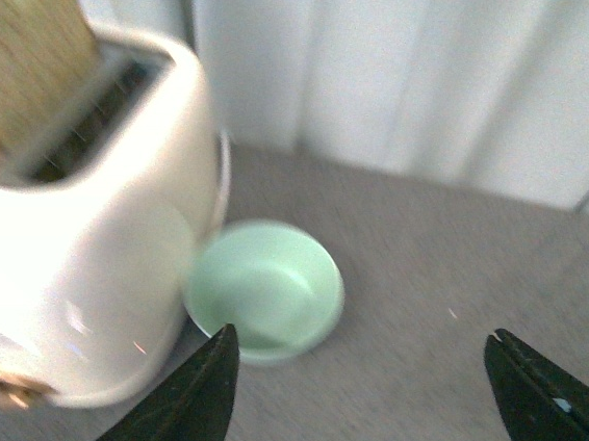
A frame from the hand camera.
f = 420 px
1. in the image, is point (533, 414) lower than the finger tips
Yep.
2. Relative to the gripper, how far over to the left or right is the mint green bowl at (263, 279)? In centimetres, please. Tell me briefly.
That's 6.0 cm to the left.
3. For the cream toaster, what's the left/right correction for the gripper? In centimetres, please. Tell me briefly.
Around 10.9 cm to the left.
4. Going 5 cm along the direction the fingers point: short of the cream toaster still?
Yep.
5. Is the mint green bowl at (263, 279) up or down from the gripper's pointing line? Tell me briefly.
It's down in the gripper's frame.
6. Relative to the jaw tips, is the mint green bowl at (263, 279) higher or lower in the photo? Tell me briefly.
The mint green bowl at (263, 279) is higher in the photo.
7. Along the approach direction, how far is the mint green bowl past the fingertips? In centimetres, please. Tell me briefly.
It's 23.2 cm.
